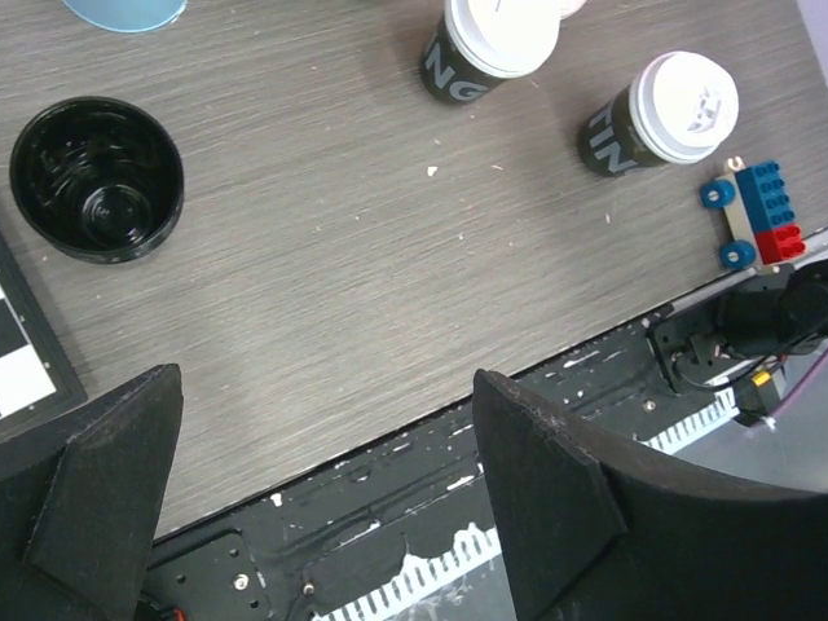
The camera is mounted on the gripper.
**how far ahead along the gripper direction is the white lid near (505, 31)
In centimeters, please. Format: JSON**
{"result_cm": 32.9}

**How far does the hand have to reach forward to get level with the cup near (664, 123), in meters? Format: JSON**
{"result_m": 0.307}

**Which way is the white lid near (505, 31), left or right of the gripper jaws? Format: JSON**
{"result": "right"}

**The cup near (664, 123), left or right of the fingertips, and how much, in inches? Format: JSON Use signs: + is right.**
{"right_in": 10.2}

